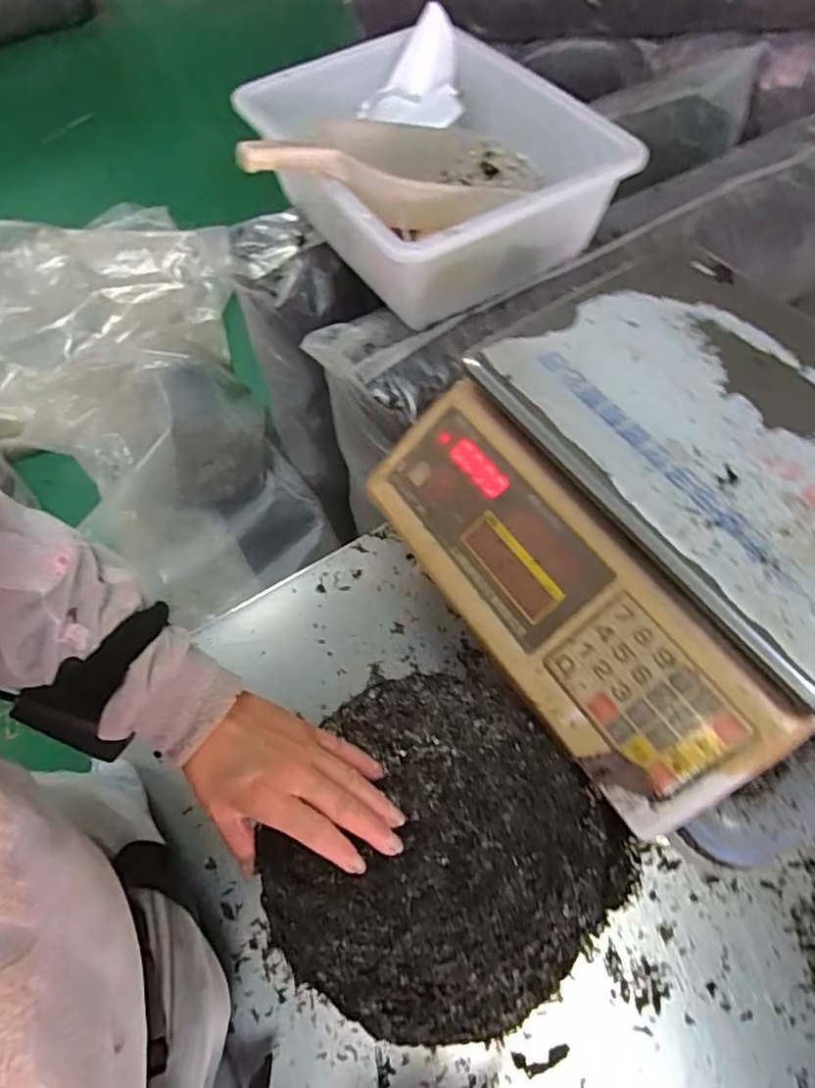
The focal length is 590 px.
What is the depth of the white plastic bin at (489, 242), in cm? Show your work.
Opposite edges: (316, 58), (527, 286)
Actual size: about 33.6 cm
Apparent size = sqrt((527 - 316)^2 + (286 - 58)^2) = 311 px
Distance = focal length * actual size / apparent size = 590 * 33.6 / 311 = 63.7 cm
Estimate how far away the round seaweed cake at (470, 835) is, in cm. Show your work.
Opposite edges: (517, 694), (296, 982)
Actual size: about 22.8 cm
Apparent size = sqrt((517 - 296)^2 + (982 - 694)^2) = 363 px
Distance = focal length * actual size / apparent size = 590 * 22.8 / 363 = 37.1 cm
